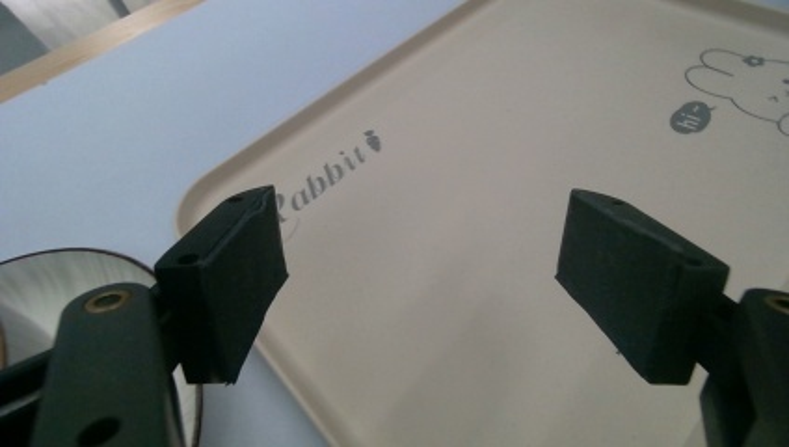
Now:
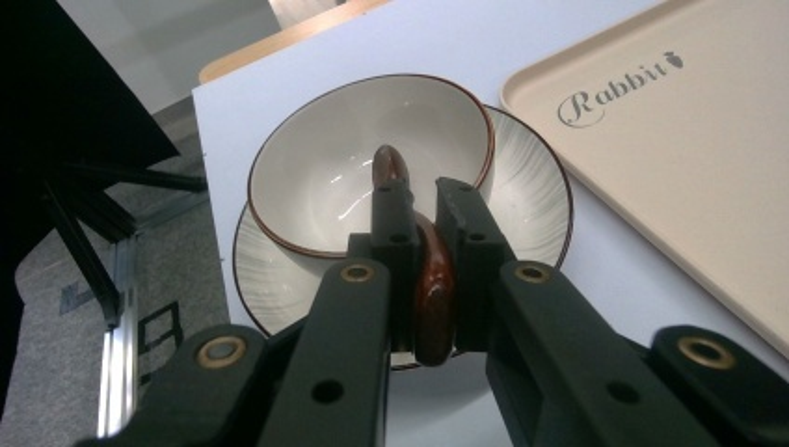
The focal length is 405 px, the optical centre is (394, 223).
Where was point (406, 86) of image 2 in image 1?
out of view
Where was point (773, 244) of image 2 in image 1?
[445, 394]
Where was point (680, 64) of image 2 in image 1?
[378, 146]
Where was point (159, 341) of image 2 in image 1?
out of view
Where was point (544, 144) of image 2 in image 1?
hidden
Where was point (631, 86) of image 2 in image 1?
[329, 181]
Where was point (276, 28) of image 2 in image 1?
[40, 50]
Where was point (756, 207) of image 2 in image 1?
[434, 342]
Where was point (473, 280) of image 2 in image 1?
on the gripper
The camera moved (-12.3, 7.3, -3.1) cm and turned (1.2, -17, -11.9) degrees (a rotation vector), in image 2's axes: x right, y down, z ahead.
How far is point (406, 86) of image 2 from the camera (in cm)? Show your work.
Same point in image 1: out of view, so can't triangulate
Depth by eye ≈ 21.3 cm
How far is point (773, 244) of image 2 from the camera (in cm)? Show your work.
Same point in image 1: (445, 394)
Lens distortion: small
Without the rotation = (445, 394) rotated by (-1.2, 17, 11.9) degrees = (534, 438)
Disparity in x = 534 − 773 = -239 px
Pixels from centre = 534 − 394 = 140 px
Depth = (focal length × move right − pixels from centre × move ahead) ÷ disparity = (405 × (-12.3) − 140 × (-3.1)) ÷ (-239) = (-4981.5 − (-434)) ÷ (-239) = -4547.5 ÷ (-239) = 19.0 cm
